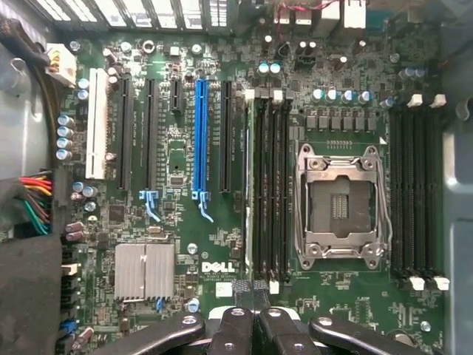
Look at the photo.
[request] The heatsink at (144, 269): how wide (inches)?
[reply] roughly 1.7 inches
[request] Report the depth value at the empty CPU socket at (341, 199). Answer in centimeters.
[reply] Somewhere near 24.2 centimeters.
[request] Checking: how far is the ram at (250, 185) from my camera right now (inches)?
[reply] The camera is 8.6 inches from the ram at (250, 185).
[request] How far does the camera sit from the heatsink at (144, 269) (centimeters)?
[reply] Roughly 22.7 centimeters from the viewpoint.
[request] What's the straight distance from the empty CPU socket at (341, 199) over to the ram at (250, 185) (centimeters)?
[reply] Roughly 8.1 centimeters.
